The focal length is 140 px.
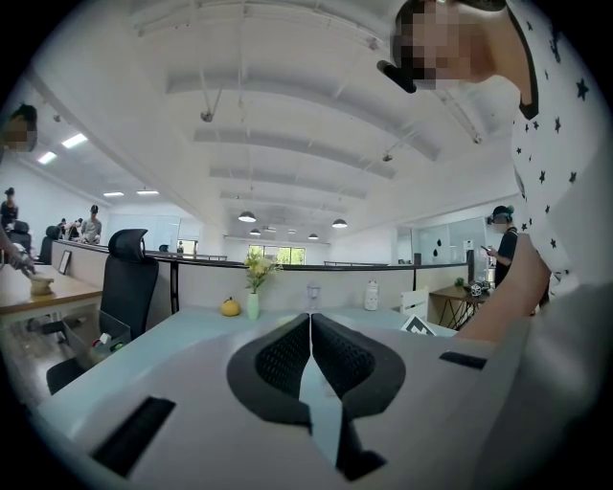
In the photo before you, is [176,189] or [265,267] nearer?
[265,267]

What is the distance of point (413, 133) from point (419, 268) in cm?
284.1

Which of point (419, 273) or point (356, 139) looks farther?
point (356, 139)

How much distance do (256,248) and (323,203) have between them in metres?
3.314

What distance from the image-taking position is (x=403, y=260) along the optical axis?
14.451 ft

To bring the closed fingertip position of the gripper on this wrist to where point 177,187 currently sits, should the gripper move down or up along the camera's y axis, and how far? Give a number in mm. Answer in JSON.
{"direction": "up", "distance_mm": 1236}

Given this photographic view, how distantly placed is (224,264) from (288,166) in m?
3.891

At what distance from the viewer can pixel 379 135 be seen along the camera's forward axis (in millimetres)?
2474

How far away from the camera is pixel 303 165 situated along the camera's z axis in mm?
3769

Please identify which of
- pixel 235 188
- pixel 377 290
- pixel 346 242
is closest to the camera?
pixel 377 290

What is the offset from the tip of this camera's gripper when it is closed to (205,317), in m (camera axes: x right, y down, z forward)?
(-0.482, 0.292, 0.437)

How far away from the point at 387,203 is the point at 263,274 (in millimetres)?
4922

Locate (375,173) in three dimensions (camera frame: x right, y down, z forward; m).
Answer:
(1.982, -2.020, 3.727)

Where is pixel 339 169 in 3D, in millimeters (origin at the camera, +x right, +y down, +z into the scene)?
(929, -2135, 3882)

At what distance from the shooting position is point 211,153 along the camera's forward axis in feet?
9.889

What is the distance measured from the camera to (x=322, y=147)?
3185 mm

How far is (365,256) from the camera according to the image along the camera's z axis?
5057 mm

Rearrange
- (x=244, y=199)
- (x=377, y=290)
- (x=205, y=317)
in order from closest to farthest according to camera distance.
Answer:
1. (x=205, y=317)
2. (x=377, y=290)
3. (x=244, y=199)

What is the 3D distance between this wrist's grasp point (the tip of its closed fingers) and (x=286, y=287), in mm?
732

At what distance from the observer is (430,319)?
45.48 inches

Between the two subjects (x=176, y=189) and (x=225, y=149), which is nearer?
(x=176, y=189)

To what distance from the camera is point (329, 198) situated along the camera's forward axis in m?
5.367

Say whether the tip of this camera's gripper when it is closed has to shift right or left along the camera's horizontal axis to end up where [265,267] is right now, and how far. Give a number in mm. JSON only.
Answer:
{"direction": "left", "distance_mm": 206}

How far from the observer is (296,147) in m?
3.065

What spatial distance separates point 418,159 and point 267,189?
183.74 inches

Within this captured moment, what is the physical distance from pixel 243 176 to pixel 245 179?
0.347 ft

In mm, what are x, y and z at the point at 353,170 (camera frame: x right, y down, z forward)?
(1351, -2115, 3849)
